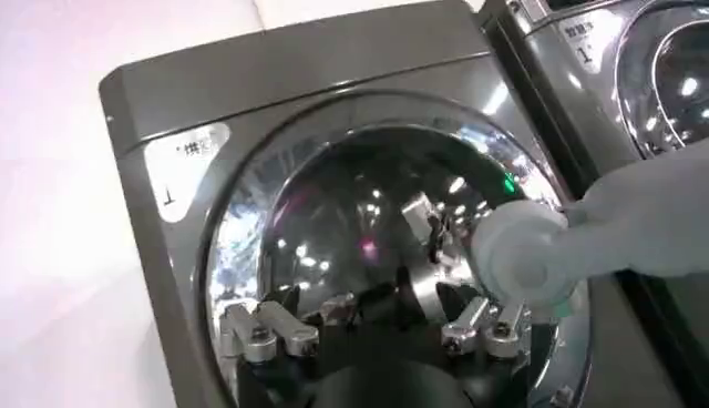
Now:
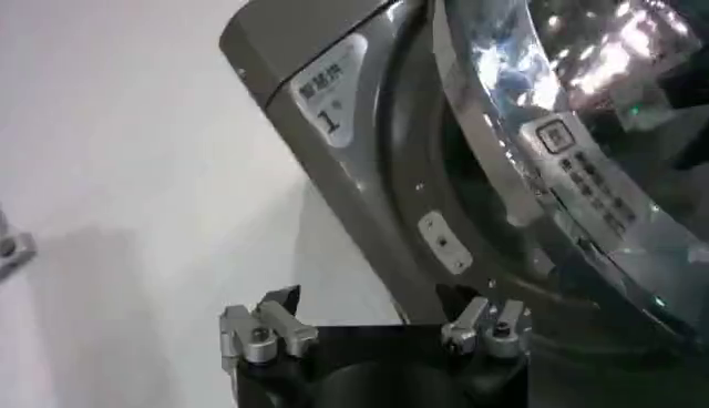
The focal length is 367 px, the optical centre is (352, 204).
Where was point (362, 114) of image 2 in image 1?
[202, 196]
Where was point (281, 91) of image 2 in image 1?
[138, 149]
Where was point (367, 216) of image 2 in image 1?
[171, 294]
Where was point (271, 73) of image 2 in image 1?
[135, 131]
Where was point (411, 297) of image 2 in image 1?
[187, 389]
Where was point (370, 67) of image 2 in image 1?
[225, 155]
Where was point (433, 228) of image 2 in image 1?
hidden
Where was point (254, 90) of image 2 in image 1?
[114, 139]
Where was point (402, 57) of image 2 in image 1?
[255, 157]
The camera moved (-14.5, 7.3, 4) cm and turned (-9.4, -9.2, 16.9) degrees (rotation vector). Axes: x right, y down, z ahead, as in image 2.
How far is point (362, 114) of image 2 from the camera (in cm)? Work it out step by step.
In image 1: (202, 196)
Lens distortion: small
With the camera's turn undone = (202, 196) rotated by (9.4, 9.2, -16.9) degrees = (261, 172)
Shift in x = 261 - 362 = -101 px
Pixels from centre = 261 - 352 = -91 px
Depth = (focal length · move right - pixels from centre · move ahead) / shift = (367 · (-14.5) - (-91) · 4) / (-101) = (-5321.5 - (-364)) / (-101) = -4957.5 / (-101) = 49.1 cm
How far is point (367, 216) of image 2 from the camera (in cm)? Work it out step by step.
In image 1: (171, 294)
Lens distortion: small
With the camera's turn undone = (171, 294) rotated by (9.4, 9.2, -16.9) degrees = (265, 265)
Shift in x = 265 - 367 = -102 px
Pixels from centre = 265 - 352 = -87 px
Depth = (focal length · move right - pixels from centre · move ahead) / shift = (367 · (-14.5) - (-87) · 4) / (-102) = (-5321.5 - (-348)) / (-102) = -4973.5 / (-102) = 48.8 cm
